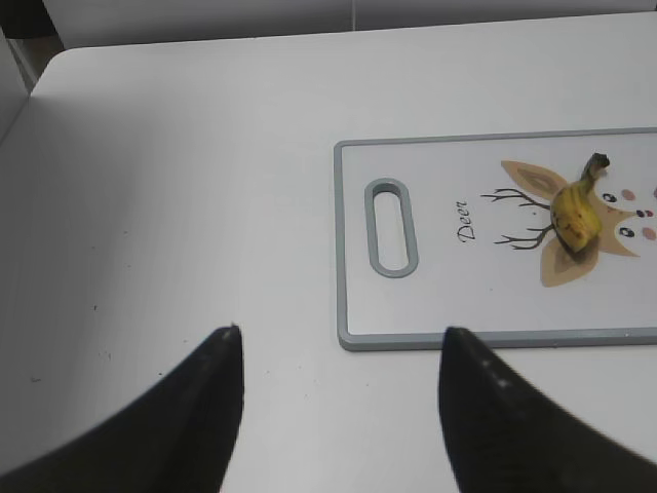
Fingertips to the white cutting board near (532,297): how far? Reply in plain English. Distance from the fingertips to the white cutting board: 311 millimeters.
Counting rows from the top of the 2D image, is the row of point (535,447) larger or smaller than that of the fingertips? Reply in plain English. The row number is larger for point (535,447).
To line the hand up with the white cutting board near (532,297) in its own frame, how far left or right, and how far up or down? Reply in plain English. Move 150 millimeters right and 112 millimeters down.
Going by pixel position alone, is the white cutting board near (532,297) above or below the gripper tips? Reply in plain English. In the photo, the white cutting board near (532,297) is above the gripper tips.
